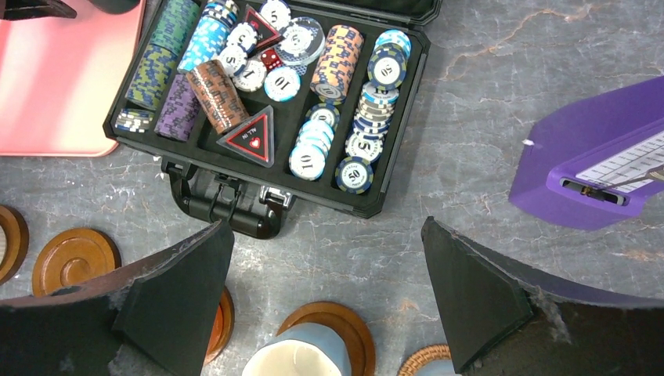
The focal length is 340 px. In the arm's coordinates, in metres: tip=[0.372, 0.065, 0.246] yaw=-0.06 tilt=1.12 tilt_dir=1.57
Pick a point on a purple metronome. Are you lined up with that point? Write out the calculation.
Purple metronome: at (593, 149)
Going straight down, the gripper lands at: (353, 250)
Offset right in the picture ≈ 0.193 m
Offset up in the picture ≈ 0.071 m
Picture right, in the arm's axes = (cos(yaw), sin(yaw)) = (cos(-0.06), sin(-0.06)) = (0.998, -0.060)
Picture up, in the arm's axes = (-sin(yaw), cos(yaw)) = (0.060, 0.998)
Move = offset right · picture right + offset up · picture up = 0.193 · (0.998, -0.060) + 0.071 · (0.060, 0.998) = (0.197, 0.059) m
Goal = tip + move = (0.372, 0.065) + (0.197, 0.059) = (0.569, 0.124) m
Distance to move = √(0.197² + 0.059²) = 0.206 m
Lined up (within 0.02 m)? 0.206 ≥ 0.02, so no
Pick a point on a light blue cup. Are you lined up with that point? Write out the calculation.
Light blue cup: at (305, 352)
Going straight down, the gripper lands at: (353, 250)
Offset right in the picture ≈ -0.031 m
Offset up in the picture ≈ -0.080 m
Picture right, in the arm's axes = (cos(yaw), sin(yaw)) = (cos(-0.06), sin(-0.06)) = (0.998, -0.060)
Picture up, in the arm's axes = (-sin(yaw), cos(yaw)) = (0.060, 0.998)
Move = offset right · picture right + offset up · picture up = -0.031 · (0.998, -0.060) + (-0.080) · (0.060, 0.998) = (-0.036, -0.078) m
Goal = tip + move = (0.372, 0.065) + (-0.036, -0.078) = (0.336, -0.013) m
Distance to move = √((-0.036)² + (-0.078)²) = 0.086 m
Lined up (within 0.02 m)? 0.086 ≥ 0.02, so no
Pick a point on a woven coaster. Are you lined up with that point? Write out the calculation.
Woven coaster: at (436, 352)
Going straight down, the gripper lands at: (353, 250)
Offset right in the picture ≈ 0.084 m
Offset up in the picture ≈ -0.103 m
Picture right, in the arm's axes = (cos(yaw), sin(yaw)) = (cos(-0.06), sin(-0.06)) = (0.998, -0.060)
Picture up, in the arm's axes = (-sin(yaw), cos(yaw)) = (0.060, 0.998)
Move = offset right · picture right + offset up · picture up = 0.084 · (0.998, -0.060) + (-0.103) · (0.060, 0.998) = (0.078, -0.108) m
Goal = tip + move = (0.372, 0.065) + (0.078, -0.108) = (0.450, -0.043) m
Distance to move = √(0.078² + (-0.108)²) = 0.133 m
Lined up (within 0.02 m)? 0.133 ≥ 0.02, so no
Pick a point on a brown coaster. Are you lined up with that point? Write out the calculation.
Brown coaster: at (79, 256)
Going straight down, the gripper lands at: (353, 250)
Offset right in the picture ≈ -0.332 m
Offset up in the picture ≈ -0.006 m
Picture right, in the arm's axes = (cos(yaw), sin(yaw)) = (cos(-0.06), sin(-0.06)) = (0.998, -0.060)
Picture up, in the arm's axes = (-sin(yaw), cos(yaw)) = (0.060, 0.998)
Move = offset right · picture right + offset up · picture up = -0.332 · (0.998, -0.060) + (-0.006) · (0.060, 0.998) = (-0.332, 0.014) m
Goal = tip + move = (0.372, 0.065) + (-0.332, 0.014) = (0.040, 0.079) m
Distance to move = √((-0.332)² + 0.014²) = 0.332 m
Lined up (within 0.02 m)? 0.332 ≥ 0.02, so no
